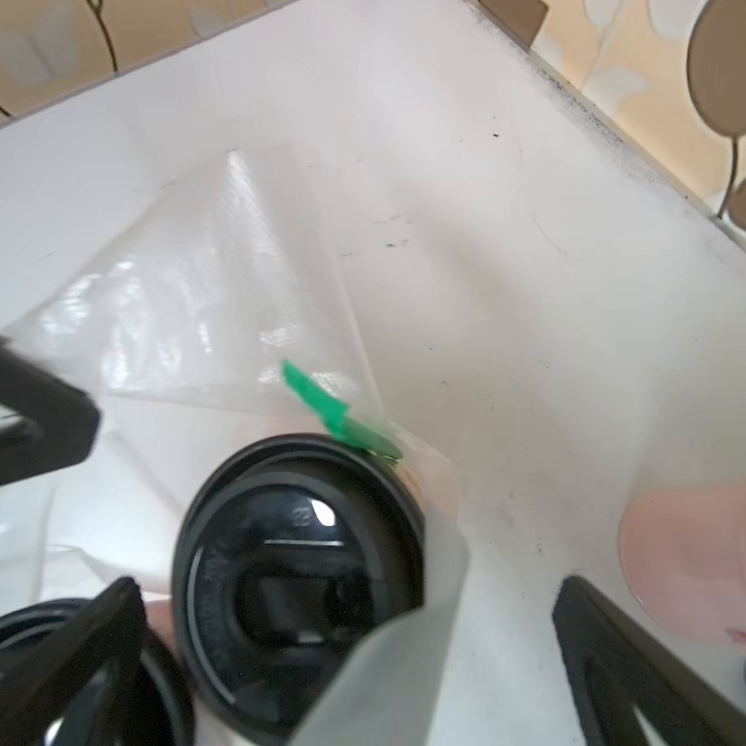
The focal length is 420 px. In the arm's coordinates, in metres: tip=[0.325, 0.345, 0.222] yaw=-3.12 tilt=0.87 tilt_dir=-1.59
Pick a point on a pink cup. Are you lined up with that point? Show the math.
Pink cup: at (695, 536)
Going straight down, the gripper lands at: (333, 573)
Offset right in the image ≈ 0.202 m
Offset up in the image ≈ 0.020 m
Image right, in the arm's axes = (cos(yaw), sin(yaw)) = (cos(-3.12), sin(-3.12)) = (-1.000, -0.022)
Image up, in the arm's axes = (-sin(yaw), cos(yaw)) = (0.022, -1.000)
Move = offset right * image right + offset up * image up = 0.202 * (-1.000, -0.022) + 0.020 * (0.022, -1.000) = (-0.202, -0.024) m
Goal = tip + move = (0.325, 0.345) + (-0.202, -0.024) = (0.123, 0.321) m
Distance to move = sqrt((-0.202)^2 + (-0.024)^2) = 0.203 m
Lined up (within 0.02 m)? 0.203 >= 0.02, so no
